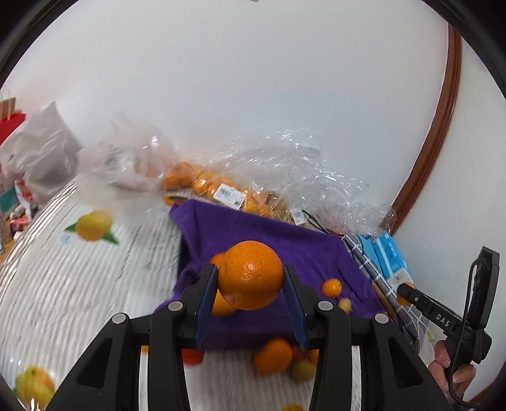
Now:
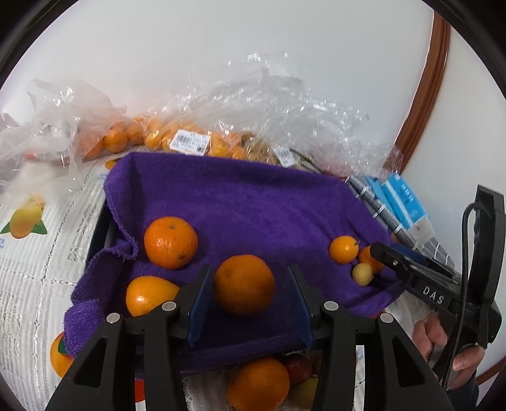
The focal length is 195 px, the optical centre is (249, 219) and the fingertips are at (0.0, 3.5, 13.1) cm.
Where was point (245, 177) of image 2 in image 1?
[268, 230]
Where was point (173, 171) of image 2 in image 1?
[221, 219]
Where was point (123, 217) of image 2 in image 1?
[192, 248]
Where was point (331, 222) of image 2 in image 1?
[325, 268]
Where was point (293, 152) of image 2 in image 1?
[304, 213]
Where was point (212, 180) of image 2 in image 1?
[245, 229]
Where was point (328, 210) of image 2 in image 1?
[324, 260]
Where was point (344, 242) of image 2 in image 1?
[332, 283]
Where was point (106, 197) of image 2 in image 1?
[181, 231]
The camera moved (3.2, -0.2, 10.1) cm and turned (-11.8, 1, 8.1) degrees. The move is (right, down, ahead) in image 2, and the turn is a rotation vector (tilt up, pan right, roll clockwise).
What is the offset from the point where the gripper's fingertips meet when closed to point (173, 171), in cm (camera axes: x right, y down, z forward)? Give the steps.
Same point in image 1: (221, 219)
Lens distortion: too large to triangulate
Estimated depth ≈ 20.5 cm
Right of the camera ≈ -8.7 cm
Down from the camera ≈ -5.5 cm
Offset = (right, down, depth) − fingertips = (-8.7, -5.5, 20.5) − (0.0, 3.5, 13.1) = (-8.7, -9.0, 7.4) cm
Is that point where the fingertips would close? no
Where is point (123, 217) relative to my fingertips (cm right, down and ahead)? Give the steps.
Same point in image 1: (192, 248)
Lens distortion: too large to triangulate
Estimated depth ≈ 13.4 cm
Right of the camera ≈ -10.2 cm
Down from the camera ≈ -0.2 cm
Offset = (right, down, depth) − fingertips = (-10.2, -0.2, 13.4) − (0.0, 3.5, 13.1) = (-10.2, -3.7, 0.3) cm
Is that point where the fingertips would close? no
